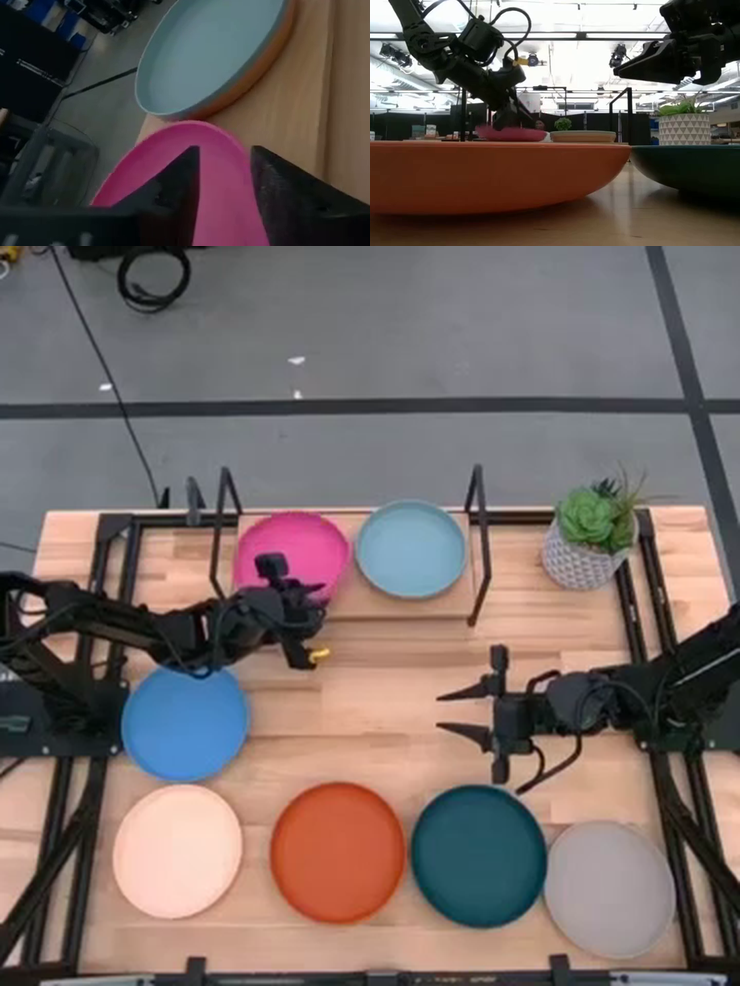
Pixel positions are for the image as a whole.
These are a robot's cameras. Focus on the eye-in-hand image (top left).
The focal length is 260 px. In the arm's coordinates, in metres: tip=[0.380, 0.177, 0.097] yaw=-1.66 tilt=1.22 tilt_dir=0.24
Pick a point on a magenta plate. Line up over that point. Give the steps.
Magenta plate: at (221, 178)
Spot straight below the gripper: (324, 221)
Offset right in the picture ≈ -0.043 m
Offset up in the picture ≈ 0.026 m
Picture right, in the arm's axes = (cos(yaw), sin(yaw)) = (cos(-1.66), sin(-1.66)) = (-0.089, -0.996)
Picture up, in the arm's axes = (-sin(yaw), cos(yaw)) = (0.996, -0.089)
Move = offset right × picture right + offset up × picture up = -0.043 × (-0.089, -0.996) + 0.026 × (0.996, -0.089) = (0.030, 0.041) m
Goal = tip + move = (0.380, 0.177) + (0.030, 0.041) = (0.410, 0.218) m
Distance to move = √(0.030² + 0.041²) = 0.051 m
Lined up already (within 0.02 m)? 0.051 ≥ 0.02, so no
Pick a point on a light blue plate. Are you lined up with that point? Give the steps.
Light blue plate: at (217, 35)
Spot straight below the gripper: (324, 221)
Offset right in the picture ≈ -0.031 m
Offset up in the picture ≈ 0.178 m
Picture right, in the arm's axes = (cos(yaw), sin(yaw)) = (cos(-1.66), sin(-1.66)) = (-0.089, -0.996)
Picture up, in the arm's axes = (-sin(yaw), cos(yaw)) = (0.996, -0.089)
Move = offset right × picture right + offset up × picture up = -0.031 × (-0.089, -0.996) + 0.178 × (0.996, -0.089) = (0.180, 0.015) m
Goal = tip + move = (0.380, 0.177) + (0.180, 0.015) = (0.560, 0.192) m
Distance to move = √(0.180² + 0.015²) = 0.181 m
Lined up (within 0.02 m)? 0.181 ≥ 0.02, so no
